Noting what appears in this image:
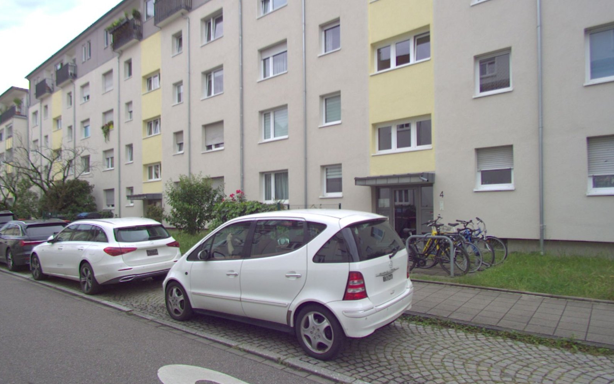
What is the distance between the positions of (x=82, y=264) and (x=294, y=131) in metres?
10.3

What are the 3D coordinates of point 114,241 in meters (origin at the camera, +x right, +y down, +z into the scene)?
(-3.71, 0.92, 7.17)

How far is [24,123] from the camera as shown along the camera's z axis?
41776 mm

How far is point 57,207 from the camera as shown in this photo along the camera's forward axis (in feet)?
80.0

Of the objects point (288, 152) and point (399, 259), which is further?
point (288, 152)

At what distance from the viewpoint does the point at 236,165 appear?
18355 millimetres

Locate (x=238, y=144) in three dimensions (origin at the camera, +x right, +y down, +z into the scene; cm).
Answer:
(-328, -221, 1827)

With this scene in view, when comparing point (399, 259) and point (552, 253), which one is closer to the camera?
point (399, 259)

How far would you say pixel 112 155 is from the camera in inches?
1036

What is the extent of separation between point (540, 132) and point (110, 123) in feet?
83.8

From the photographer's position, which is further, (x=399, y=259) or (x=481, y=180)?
(x=481, y=180)

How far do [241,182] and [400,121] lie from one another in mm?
7974

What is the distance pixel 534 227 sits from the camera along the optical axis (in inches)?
429

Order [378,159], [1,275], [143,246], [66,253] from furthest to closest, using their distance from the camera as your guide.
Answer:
[378,159]
[1,275]
[66,253]
[143,246]

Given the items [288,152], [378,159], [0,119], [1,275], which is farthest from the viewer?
[0,119]

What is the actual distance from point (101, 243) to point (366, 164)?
9.34 meters

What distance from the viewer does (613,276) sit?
626cm

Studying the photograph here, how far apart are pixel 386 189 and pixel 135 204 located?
16874mm

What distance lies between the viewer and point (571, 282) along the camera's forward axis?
257 inches

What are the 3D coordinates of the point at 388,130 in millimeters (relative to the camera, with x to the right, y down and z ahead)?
(3105, -2277, 15100)

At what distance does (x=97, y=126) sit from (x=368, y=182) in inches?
925

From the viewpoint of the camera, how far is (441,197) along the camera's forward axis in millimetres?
12435

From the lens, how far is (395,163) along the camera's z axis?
13.4 meters
